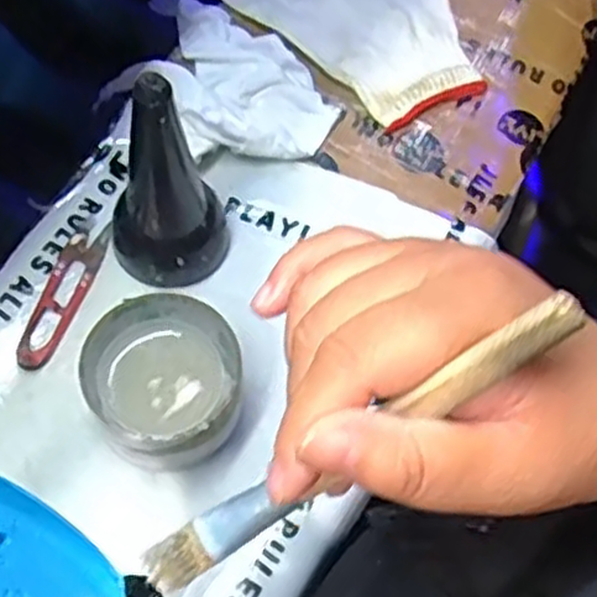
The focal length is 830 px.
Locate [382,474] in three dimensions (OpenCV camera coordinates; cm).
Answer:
(2.1, 4.3, 20.2)

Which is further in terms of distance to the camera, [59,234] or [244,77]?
[244,77]

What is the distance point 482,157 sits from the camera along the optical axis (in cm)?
56.8

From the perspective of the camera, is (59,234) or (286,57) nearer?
(59,234)

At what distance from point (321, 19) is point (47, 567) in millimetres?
459

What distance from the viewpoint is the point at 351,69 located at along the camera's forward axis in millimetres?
582

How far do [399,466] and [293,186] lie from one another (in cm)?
35.9

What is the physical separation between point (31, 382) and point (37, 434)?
3.1cm

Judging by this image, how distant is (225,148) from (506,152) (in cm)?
19.1

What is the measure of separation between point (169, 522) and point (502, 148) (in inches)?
13.09

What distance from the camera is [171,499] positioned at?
0.453 m

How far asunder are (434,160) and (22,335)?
0.290 metres

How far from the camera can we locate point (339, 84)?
1.911 ft

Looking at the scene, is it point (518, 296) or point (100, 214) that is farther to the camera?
point (100, 214)

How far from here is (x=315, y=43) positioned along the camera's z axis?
0.589 metres

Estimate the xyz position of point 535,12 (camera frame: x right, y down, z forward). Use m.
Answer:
(0.175, -0.210, 0.629)

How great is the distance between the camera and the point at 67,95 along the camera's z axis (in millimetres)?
659

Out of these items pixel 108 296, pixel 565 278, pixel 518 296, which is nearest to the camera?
pixel 518 296

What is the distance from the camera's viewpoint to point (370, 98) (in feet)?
1.891

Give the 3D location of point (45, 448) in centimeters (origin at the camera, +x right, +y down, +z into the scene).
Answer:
(-14.1, 8.4, 45.9)

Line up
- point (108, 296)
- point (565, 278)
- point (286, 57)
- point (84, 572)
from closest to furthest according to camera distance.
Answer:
1. point (84, 572)
2. point (108, 296)
3. point (286, 57)
4. point (565, 278)

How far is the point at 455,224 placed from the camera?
0.542 metres

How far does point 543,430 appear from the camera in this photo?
0.707 ft
